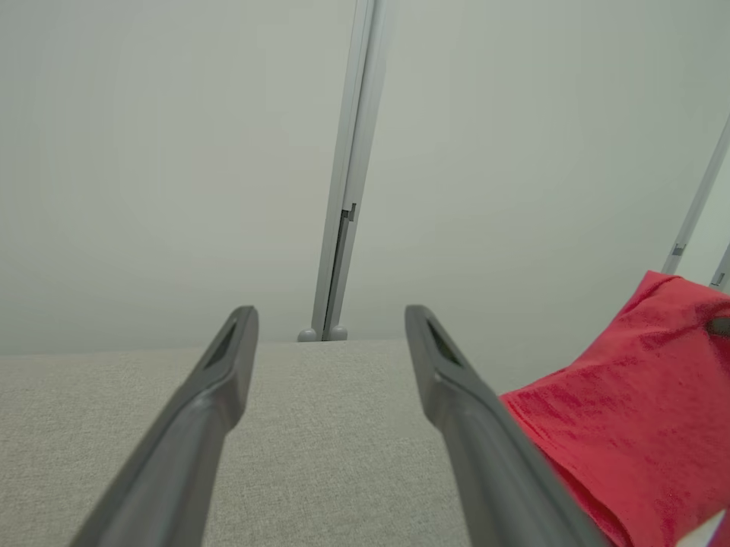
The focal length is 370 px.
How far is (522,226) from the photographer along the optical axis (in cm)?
87.1

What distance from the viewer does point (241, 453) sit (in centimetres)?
25.2

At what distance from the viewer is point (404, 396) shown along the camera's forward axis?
1.165ft

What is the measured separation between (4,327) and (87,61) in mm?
408

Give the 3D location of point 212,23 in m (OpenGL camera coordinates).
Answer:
(-0.215, 0.356, -0.516)

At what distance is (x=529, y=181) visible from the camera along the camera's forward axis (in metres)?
0.838

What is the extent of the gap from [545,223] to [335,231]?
0.516 meters

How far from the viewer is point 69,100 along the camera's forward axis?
0.469 m

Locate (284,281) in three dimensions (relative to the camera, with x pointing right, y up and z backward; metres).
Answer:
(-0.149, -0.015, -0.682)

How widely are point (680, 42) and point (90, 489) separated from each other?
4.251 feet

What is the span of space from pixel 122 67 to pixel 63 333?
0.412 metres

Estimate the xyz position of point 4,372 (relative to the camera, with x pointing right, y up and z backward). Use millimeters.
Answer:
(-325, -89, -298)

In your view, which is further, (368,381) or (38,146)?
(38,146)

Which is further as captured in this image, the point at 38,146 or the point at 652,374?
the point at 38,146

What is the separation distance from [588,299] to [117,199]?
1125mm

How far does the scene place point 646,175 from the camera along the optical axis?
97.3 centimetres

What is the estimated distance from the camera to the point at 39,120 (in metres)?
0.460

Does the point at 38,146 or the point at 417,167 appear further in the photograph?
the point at 417,167

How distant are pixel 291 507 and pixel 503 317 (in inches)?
32.56

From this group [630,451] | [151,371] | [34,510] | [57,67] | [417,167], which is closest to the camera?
[34,510]

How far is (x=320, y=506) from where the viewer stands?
224mm

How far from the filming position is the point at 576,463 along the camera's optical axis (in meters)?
0.261

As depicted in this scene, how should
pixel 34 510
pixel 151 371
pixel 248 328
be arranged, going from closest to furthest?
pixel 248 328, pixel 34 510, pixel 151 371
